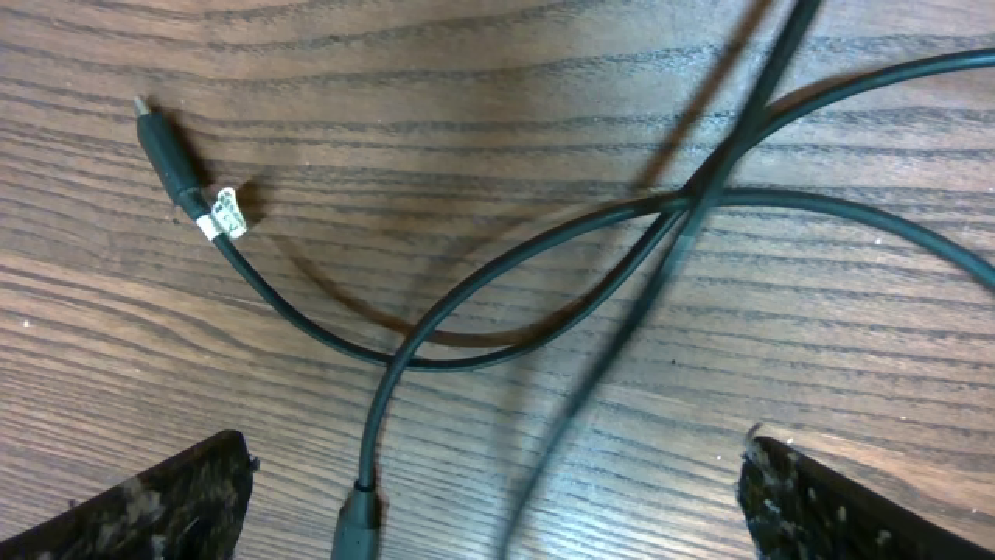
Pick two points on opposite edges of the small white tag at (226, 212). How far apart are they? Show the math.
Real size ≈ 1.2 cm
Endpoints: (219, 192), (235, 238)
Size in the image = √((235 − 219)² + (238 − 192)²) = 49 px
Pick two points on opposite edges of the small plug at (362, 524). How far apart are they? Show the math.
Real size ≈ 1.3 cm
Endpoints: (338, 522), (380, 526)
Size in the image = √((380 − 338)² + (526 − 522)²) = 42 px
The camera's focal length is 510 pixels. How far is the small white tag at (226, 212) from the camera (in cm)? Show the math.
Distance = focal length × real size / size in the image = 510 × 1.2 / 49 = 12.5 cm
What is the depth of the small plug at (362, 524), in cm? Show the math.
Distance = focal length × real size / size in the image = 510 × 1.3 / 42 = 15.8 cm
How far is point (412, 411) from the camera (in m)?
0.151
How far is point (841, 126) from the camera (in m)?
0.116
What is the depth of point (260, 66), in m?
0.127
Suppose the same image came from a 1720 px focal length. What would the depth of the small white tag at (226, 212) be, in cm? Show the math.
Distance = focal length × real size / size in the image = 1720 × 1.2 / 49 = 42.1 cm
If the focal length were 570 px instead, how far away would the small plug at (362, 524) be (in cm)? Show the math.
Distance = focal length × real size / size in the image = 570 × 1.3 / 42 = 17.6 cm
